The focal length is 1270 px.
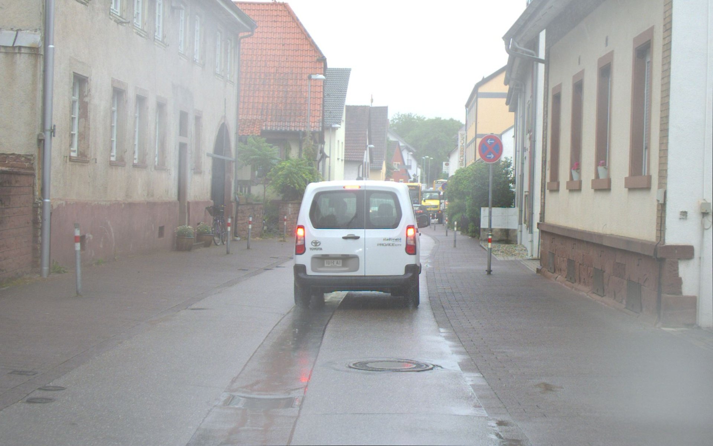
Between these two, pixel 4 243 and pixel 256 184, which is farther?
pixel 256 184

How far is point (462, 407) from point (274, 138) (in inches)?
1443

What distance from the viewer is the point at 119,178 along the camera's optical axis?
25.4m

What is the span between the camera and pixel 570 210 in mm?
24262

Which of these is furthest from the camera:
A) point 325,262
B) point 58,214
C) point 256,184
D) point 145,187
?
point 256,184

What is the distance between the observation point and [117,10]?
83.0ft

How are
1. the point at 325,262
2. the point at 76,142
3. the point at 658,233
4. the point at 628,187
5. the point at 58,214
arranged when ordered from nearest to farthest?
the point at 658,233, the point at 325,262, the point at 628,187, the point at 58,214, the point at 76,142

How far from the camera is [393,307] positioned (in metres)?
17.4

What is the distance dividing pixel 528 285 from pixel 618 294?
4.02 m

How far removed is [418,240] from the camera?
1727 cm

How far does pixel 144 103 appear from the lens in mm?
27379

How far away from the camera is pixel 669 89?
15933 mm

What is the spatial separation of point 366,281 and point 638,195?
3.99 m

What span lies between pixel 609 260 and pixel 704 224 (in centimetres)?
462

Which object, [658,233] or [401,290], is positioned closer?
[658,233]

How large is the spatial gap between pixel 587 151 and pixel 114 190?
9.23m

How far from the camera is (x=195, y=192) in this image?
3382 centimetres

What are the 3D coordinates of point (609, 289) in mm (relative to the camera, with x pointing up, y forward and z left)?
(-1094, 19660, -3944)

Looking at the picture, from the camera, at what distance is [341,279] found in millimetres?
17258

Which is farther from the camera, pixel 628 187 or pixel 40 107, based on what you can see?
pixel 40 107

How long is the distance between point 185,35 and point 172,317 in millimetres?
17569

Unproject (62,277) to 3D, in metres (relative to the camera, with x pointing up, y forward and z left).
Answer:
(-0.95, 20.66, 4.73)

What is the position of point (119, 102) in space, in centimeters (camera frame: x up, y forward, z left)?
(229, 2530, 467)
